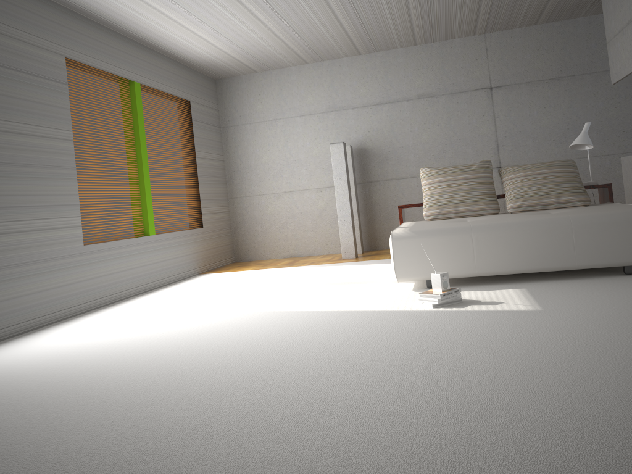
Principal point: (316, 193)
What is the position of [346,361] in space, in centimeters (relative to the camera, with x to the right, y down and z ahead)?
(16, 87, 282)

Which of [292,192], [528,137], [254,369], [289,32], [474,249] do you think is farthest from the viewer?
[292,192]

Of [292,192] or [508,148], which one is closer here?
[508,148]

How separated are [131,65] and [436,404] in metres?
5.93

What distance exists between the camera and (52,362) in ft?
11.5

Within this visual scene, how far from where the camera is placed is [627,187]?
22.8ft

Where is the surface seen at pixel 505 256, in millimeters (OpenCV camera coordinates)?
(1557, 517, 4475)

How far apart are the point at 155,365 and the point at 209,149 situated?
5934mm

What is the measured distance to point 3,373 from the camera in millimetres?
3356

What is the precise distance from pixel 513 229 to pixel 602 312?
50.5 inches

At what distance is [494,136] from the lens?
27.2ft

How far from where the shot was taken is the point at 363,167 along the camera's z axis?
28.7ft

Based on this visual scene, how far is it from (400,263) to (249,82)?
216 inches

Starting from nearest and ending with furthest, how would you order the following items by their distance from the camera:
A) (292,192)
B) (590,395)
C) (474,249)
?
1. (590,395)
2. (474,249)
3. (292,192)

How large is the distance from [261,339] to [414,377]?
1311mm

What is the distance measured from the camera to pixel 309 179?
29.4 ft

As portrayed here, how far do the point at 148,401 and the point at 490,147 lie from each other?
693 centimetres

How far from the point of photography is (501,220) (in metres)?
4.74

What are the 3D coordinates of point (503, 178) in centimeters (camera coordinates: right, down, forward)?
(204, -16, 593)

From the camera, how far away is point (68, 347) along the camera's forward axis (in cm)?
389

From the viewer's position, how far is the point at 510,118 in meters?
8.25

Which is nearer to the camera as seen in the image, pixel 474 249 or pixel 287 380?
pixel 287 380

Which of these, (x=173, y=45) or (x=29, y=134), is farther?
(x=173, y=45)
